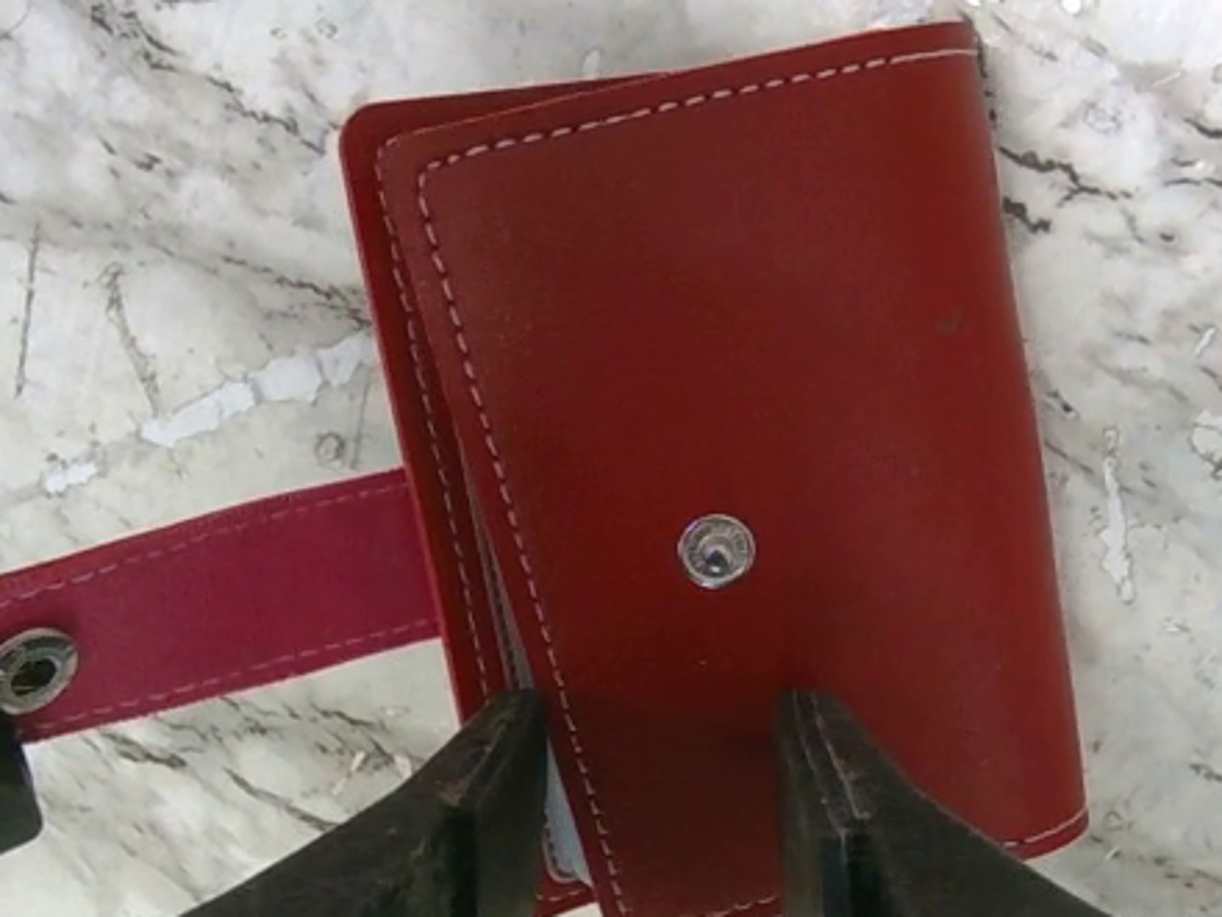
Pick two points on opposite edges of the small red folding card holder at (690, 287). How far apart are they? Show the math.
Real span ~ 9.3 cm
Edge pixels: (655, 76), (777, 858)
Span in pixels = sqrt((777 - 655)**2 + (858 - 76)**2) = 791 px
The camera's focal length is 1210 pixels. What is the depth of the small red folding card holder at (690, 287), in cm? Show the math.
Depth = focal length * real span / span in pixels = 1210 * 9.3 / 791 = 14.2 cm
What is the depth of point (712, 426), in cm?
13.7
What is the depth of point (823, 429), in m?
0.139
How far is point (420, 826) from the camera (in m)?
0.098
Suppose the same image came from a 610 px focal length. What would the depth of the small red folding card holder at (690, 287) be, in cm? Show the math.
Depth = focal length * real span / span in pixels = 610 * 9.3 / 791 = 7.2 cm
